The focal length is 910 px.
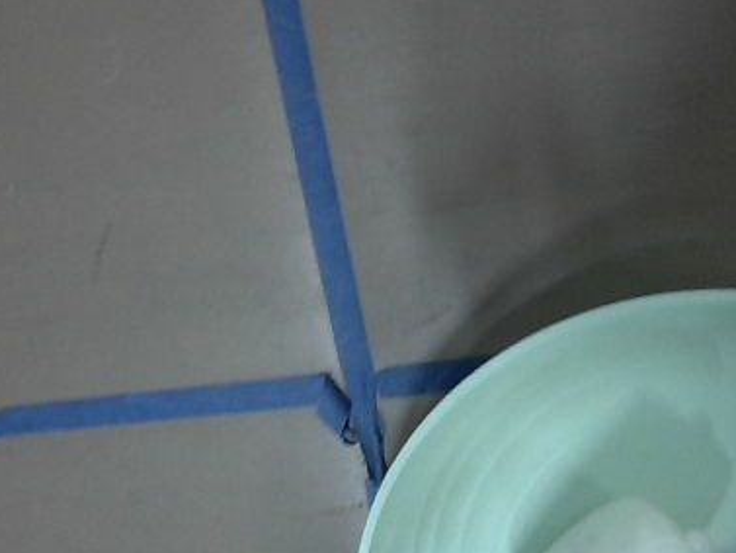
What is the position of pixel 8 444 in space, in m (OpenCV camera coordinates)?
(-0.117, 0.055, 0.314)

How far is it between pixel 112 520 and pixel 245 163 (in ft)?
0.436

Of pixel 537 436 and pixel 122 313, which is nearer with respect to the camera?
pixel 537 436

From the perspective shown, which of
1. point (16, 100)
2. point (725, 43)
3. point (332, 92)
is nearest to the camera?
point (725, 43)

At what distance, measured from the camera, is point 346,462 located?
0.947 feet

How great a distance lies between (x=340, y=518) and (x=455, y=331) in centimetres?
7.6

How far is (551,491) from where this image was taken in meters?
0.266

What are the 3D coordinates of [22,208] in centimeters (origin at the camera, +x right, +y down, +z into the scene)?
(-10.3, -2.0, 28.8)

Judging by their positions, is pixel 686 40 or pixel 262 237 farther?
pixel 262 237

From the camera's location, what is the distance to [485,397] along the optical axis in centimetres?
24.4

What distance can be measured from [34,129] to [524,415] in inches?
6.46

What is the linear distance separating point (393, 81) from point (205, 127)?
5.6 cm

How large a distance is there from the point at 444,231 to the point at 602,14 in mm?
72

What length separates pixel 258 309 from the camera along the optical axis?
281 mm

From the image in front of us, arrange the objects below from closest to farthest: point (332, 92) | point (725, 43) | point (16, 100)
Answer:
point (725, 43)
point (332, 92)
point (16, 100)

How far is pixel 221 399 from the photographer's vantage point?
29.1cm

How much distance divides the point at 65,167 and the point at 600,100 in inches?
6.14

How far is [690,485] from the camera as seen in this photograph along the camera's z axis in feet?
0.840

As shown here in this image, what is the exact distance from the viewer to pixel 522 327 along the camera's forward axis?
263mm

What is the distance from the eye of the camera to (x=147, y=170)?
10.85 inches

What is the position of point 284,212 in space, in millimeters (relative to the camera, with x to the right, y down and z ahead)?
(-24, -19, 270)

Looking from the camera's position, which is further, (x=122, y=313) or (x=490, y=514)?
(x=122, y=313)

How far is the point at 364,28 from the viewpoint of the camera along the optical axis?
24.9 cm
